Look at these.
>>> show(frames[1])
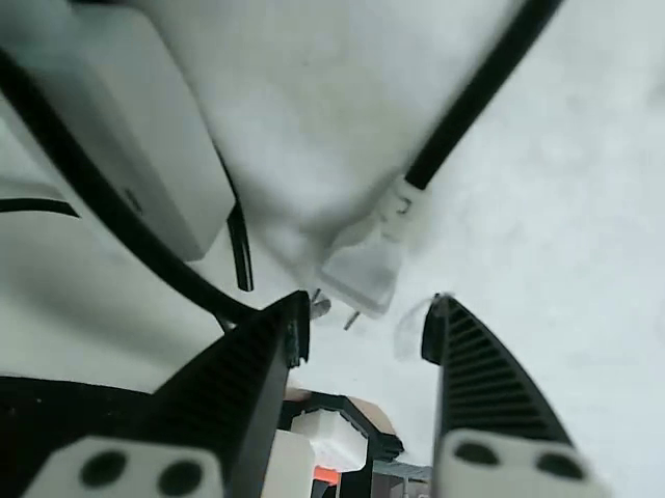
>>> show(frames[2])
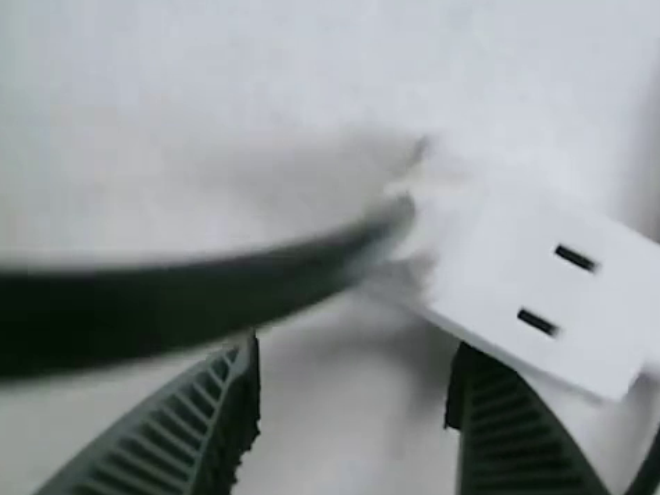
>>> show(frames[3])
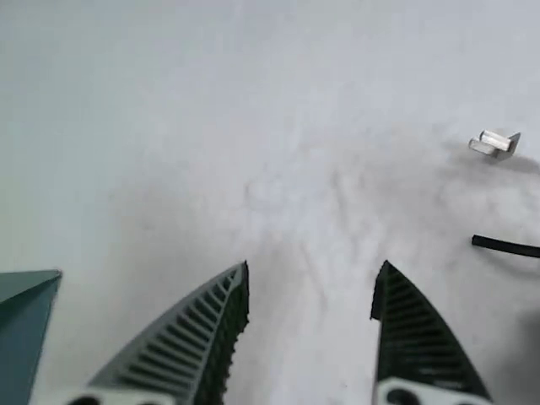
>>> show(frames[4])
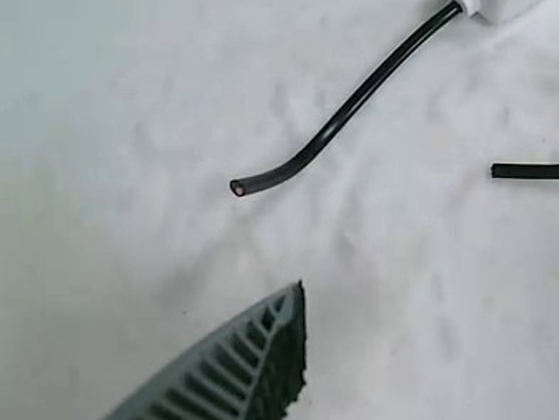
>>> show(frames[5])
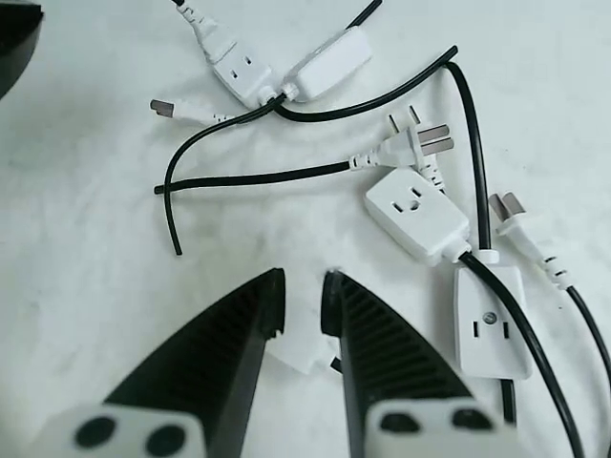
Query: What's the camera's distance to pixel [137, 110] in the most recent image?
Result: 31.6 cm
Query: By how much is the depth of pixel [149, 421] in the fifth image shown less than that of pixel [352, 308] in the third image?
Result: 9.9 cm
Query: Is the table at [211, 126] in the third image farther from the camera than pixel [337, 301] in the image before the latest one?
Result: yes
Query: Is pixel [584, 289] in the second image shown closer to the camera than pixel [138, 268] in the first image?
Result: yes
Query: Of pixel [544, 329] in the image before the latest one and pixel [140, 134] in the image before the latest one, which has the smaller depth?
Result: pixel [544, 329] in the image before the latest one
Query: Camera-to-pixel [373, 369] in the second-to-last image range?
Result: 18.2 cm
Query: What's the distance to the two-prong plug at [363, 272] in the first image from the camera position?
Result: 12.1 cm
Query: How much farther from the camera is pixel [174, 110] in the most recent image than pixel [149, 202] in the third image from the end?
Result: 6.0 cm
